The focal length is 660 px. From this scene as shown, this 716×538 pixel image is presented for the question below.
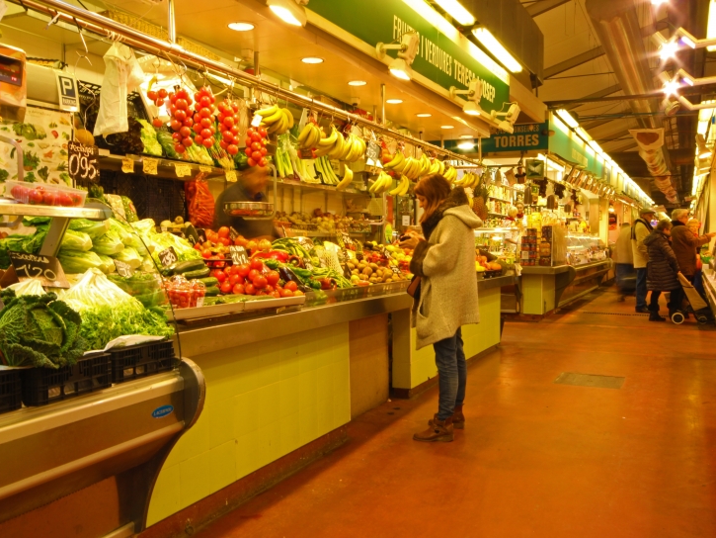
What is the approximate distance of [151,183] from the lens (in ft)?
19.3

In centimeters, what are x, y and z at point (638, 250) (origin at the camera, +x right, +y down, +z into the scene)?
(502, -33, 1182)

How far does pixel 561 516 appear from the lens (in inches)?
128

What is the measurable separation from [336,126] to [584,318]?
662cm

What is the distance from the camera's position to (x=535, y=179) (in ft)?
41.8

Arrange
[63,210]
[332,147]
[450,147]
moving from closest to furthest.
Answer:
[63,210], [332,147], [450,147]

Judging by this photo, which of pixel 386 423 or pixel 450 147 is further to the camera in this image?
pixel 450 147

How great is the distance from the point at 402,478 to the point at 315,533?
2.73 feet

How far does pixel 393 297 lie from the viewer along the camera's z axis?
5.10m

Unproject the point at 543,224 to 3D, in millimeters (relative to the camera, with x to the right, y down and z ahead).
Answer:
(3097, -733, 11028)

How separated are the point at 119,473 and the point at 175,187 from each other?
410 centimetres

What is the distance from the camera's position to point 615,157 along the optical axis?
3091cm

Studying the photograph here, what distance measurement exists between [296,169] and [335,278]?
2699 millimetres

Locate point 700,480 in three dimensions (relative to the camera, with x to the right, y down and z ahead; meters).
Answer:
(1.94, 1.20, 3.75)

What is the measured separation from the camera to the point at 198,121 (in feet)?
13.3

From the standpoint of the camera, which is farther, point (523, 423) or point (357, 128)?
point (357, 128)

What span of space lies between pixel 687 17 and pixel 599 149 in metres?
11.4

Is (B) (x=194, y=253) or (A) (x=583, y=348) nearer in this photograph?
(B) (x=194, y=253)

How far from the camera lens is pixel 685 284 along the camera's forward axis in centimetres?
1000

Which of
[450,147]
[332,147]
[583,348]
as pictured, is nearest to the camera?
[332,147]

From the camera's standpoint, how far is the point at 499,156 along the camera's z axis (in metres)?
13.7

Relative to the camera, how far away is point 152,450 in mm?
2374

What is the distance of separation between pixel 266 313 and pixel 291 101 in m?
2.28
